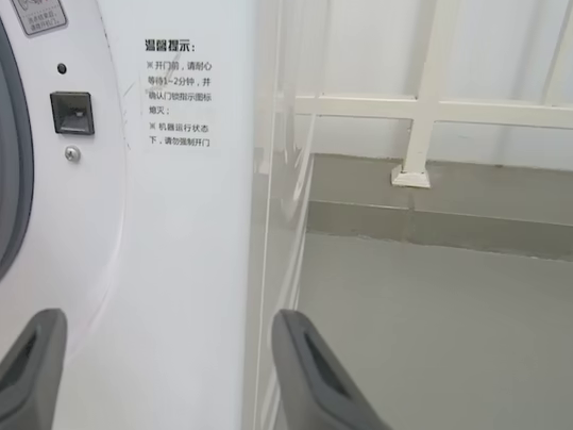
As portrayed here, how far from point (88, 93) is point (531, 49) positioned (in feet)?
3.140

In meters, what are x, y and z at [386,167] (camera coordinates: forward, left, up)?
(1.141, -0.191, 0.093)

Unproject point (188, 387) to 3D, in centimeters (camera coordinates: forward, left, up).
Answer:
(30.3, 5.7, -10.3)

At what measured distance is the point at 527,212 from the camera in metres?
1.028

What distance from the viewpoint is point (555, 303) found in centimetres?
90.6

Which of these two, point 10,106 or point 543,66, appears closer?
point 10,106

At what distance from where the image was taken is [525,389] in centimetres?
74.3

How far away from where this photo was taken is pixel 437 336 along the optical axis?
81.5cm

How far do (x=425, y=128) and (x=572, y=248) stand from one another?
312mm

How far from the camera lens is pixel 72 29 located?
0.228m

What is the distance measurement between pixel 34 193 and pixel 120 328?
93 millimetres

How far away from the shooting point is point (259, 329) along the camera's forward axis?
12.11 inches

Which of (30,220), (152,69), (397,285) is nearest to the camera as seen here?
(152,69)

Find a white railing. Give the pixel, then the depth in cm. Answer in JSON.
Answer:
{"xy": [444, 18], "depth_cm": 97.3}

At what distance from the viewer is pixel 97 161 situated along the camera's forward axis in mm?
258

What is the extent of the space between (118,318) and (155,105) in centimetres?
12.9

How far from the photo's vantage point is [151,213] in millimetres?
250

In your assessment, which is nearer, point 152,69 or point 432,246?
point 152,69
